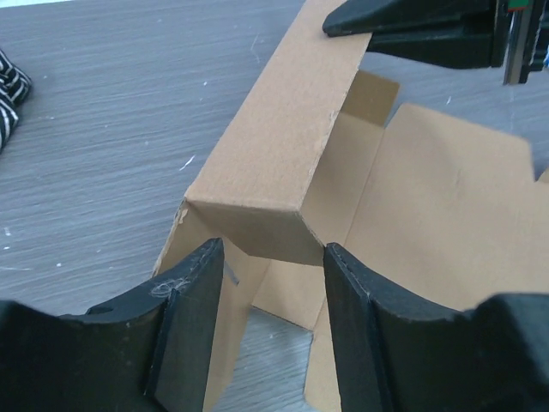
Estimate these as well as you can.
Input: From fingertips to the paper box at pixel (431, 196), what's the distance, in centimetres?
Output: approximately 27.8 centimetres
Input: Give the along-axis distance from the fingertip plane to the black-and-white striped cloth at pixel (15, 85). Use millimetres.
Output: approximately 260 millimetres
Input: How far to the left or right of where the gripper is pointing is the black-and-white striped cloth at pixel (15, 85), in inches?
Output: 11.4 inches to the left
